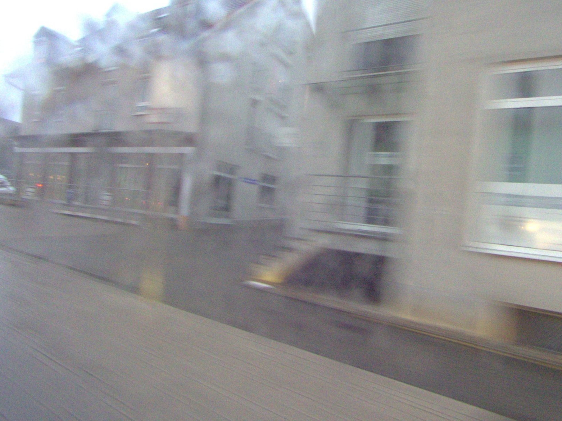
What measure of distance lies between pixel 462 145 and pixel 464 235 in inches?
47.7

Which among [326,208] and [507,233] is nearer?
[507,233]

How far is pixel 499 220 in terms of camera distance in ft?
15.0

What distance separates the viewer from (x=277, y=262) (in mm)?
6529

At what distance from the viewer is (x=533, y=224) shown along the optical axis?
4.41m

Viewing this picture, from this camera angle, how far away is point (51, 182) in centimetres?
1878

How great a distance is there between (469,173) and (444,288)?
1581mm

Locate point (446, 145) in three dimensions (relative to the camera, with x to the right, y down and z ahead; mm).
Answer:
(2361, -887, 4876)

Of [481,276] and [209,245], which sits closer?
[481,276]

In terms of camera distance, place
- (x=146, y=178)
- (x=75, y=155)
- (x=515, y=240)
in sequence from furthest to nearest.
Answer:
(x=75, y=155) → (x=146, y=178) → (x=515, y=240)

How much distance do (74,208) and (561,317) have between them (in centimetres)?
1595

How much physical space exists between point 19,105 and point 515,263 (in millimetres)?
24407

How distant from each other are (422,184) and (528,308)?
208 centimetres

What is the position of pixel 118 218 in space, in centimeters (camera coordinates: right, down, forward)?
(-607, 28, 1317)

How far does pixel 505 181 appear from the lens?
471 cm

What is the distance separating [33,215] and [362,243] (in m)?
14.0

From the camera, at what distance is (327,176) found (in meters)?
7.96

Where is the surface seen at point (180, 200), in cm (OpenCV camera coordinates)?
(-389, -38, 1367)

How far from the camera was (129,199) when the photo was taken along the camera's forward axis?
1534 centimetres

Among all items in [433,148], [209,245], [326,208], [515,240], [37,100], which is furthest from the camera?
[37,100]

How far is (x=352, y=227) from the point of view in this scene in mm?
7670

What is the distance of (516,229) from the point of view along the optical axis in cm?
446

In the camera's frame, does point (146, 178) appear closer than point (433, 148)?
No
